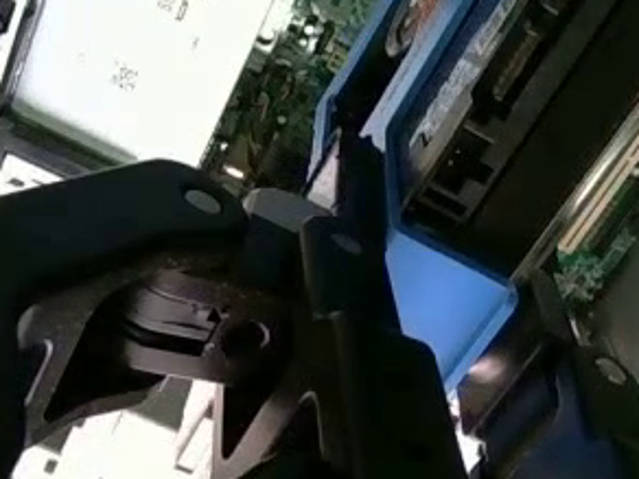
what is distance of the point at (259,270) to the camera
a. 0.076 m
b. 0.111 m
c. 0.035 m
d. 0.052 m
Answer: b
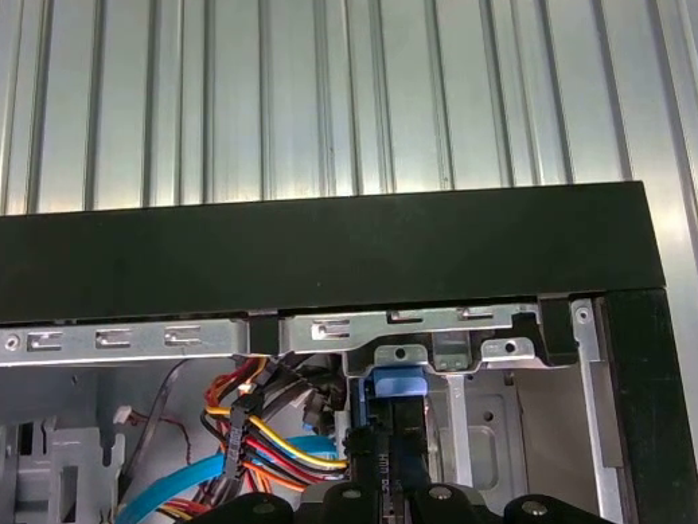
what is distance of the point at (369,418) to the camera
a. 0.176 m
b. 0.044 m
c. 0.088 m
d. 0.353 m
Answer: a
